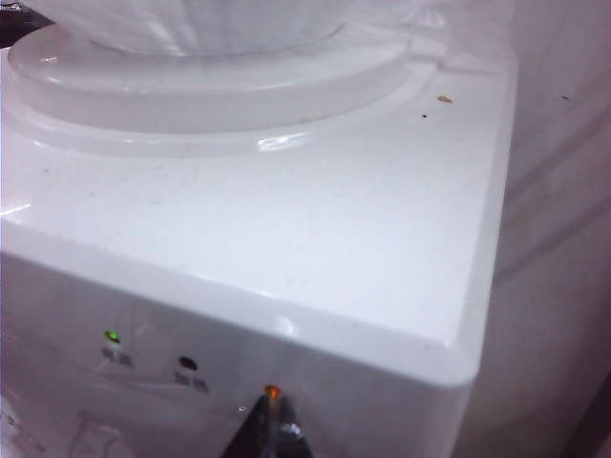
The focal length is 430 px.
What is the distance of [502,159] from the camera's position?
150mm

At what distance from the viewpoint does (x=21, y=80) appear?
17.6 cm

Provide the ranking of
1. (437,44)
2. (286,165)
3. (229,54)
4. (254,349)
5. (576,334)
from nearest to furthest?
(254,349) → (286,165) → (229,54) → (437,44) → (576,334)

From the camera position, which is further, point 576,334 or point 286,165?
point 576,334

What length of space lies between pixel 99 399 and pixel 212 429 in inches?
1.73

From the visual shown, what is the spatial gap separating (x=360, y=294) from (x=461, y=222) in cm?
4.0

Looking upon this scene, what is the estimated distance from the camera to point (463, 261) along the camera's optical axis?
104mm

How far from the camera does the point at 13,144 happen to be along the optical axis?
0.16m

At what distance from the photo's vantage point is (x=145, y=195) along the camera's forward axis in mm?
131

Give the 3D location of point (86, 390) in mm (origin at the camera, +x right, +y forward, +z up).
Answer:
(-73, 142, -53)

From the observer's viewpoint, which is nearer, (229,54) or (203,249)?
(203,249)

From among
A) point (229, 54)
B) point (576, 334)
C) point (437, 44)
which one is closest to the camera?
point (229, 54)

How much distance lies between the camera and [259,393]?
10.6 centimetres

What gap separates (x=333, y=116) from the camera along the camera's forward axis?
17.1 centimetres

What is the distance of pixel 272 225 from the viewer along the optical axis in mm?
117

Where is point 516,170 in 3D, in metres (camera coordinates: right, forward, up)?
(0.167, 0.356, 0.047)

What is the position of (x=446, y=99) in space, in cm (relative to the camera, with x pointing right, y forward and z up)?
(6.0, 19.3, 5.7)

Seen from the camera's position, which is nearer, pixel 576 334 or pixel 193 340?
pixel 193 340

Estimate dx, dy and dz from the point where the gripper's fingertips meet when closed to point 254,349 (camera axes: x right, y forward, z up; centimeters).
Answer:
(-0.4, 0.3, 1.0)

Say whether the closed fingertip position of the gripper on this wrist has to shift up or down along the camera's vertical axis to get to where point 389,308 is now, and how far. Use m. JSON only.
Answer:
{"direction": "up", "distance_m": 0.020}

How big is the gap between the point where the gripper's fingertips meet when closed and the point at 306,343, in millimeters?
15

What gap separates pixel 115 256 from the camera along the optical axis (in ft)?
0.36

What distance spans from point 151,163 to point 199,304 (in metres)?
0.07

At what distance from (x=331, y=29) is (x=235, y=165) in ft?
0.29

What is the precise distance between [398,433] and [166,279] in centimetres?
6.4

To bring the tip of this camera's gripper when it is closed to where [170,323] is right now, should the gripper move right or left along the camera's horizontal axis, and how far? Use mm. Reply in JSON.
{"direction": "left", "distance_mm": 25}

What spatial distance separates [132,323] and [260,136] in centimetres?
7.9
